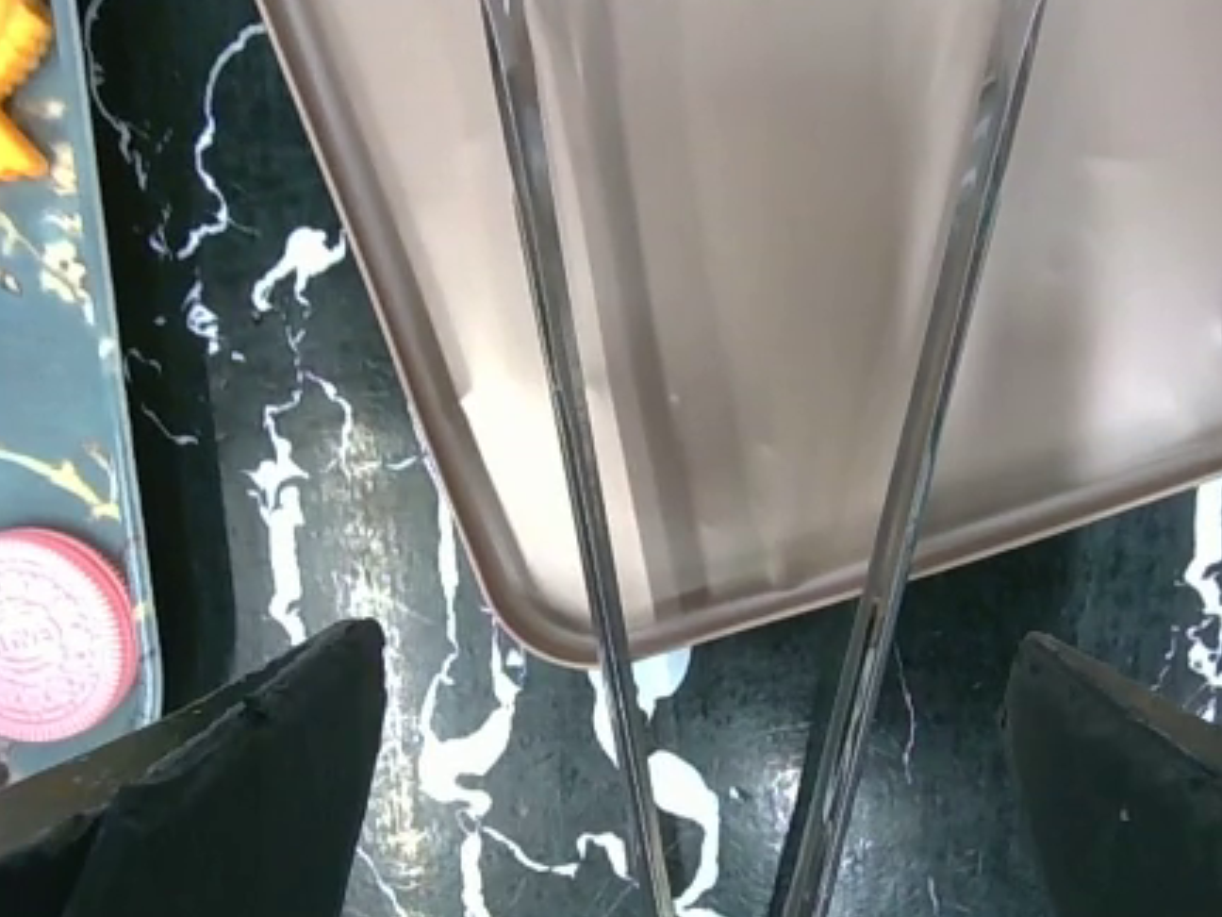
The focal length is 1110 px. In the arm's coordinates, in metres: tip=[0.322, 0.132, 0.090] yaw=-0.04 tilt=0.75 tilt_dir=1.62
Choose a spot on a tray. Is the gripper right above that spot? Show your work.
Tray: at (1203, 304)
Spot straight below the gripper: (719, 562)
Error right in the picture ≈ 0.094 m
Error up in the picture ≈ 0.051 m
Picture right, in the arm's axes = (cos(yaw), sin(yaw)) = (cos(-0.04), sin(-0.04)) = (0.999, -0.040)
Picture up, in the arm's axes = (-sin(yaw), cos(yaw)) = (0.040, 0.999)
Move = error right × picture right + error up × picture up = 0.094 × (0.999, -0.040) + 0.051 × (0.040, 0.999) = (0.096, 0.047) m
Goal = tip + move = (0.322, 0.132) + (0.096, 0.047) = (0.418, 0.179) m
Distance to move = √(0.096² + 0.047²) = 0.107 m
Lined up (within 0.02 m)? 0.107 ≥ 0.02, so no
